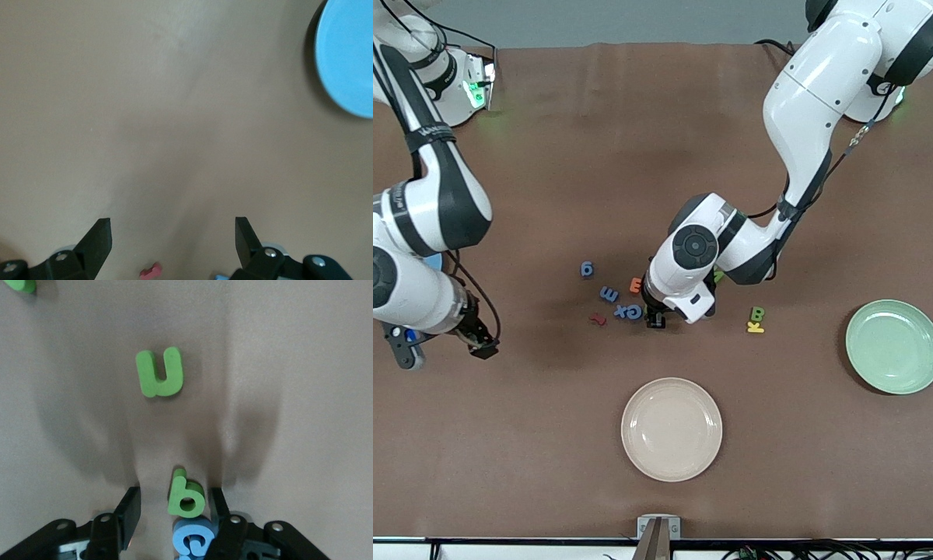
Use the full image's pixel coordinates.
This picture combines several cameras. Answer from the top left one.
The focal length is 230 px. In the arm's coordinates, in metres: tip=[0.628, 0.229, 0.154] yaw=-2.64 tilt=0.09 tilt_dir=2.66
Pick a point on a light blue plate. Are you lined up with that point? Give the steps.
Light blue plate: at (349, 58)
Spot straight below the gripper: (173, 162)
Offset right in the image: about 0.244 m
Offset up in the image: about 0.140 m
Image right, in the arm's axes = (cos(yaw), sin(yaw)) = (cos(-2.64), sin(-2.64)) = (-0.877, -0.481)
Image up, in the arm's axes = (-sin(yaw), cos(yaw)) = (0.481, -0.877)
Move = offset right * image right + offset up * image up = 0.244 * (-0.877, -0.481) + 0.140 * (0.481, -0.877) = (-0.147, -0.240) m
Target = tip + move = (0.628, 0.229) + (-0.147, -0.240) = (0.481, -0.011) m
Length of the move = sqrt((-0.147)^2 + (-0.240)^2) = 0.281 m
Lined up (within 0.02 m)? 0.281 >= 0.02, so no
